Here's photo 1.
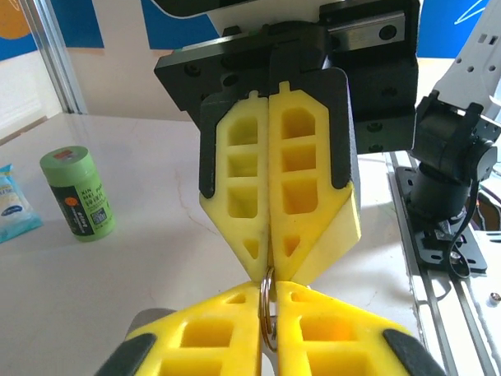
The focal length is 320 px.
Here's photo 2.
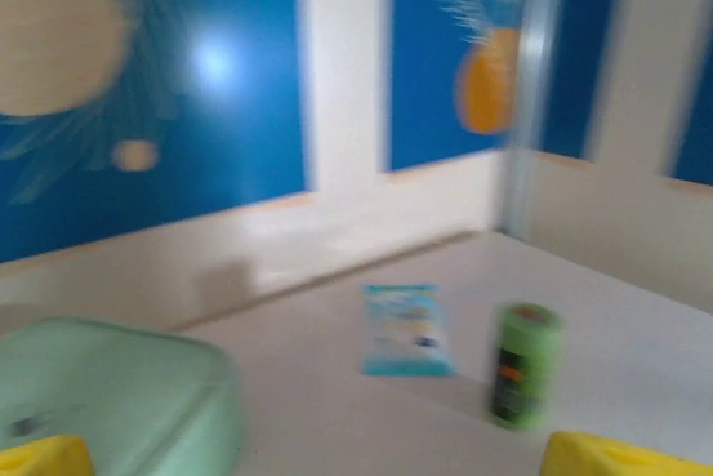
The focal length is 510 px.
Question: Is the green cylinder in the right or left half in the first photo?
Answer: left

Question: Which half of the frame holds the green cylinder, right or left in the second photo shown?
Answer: right

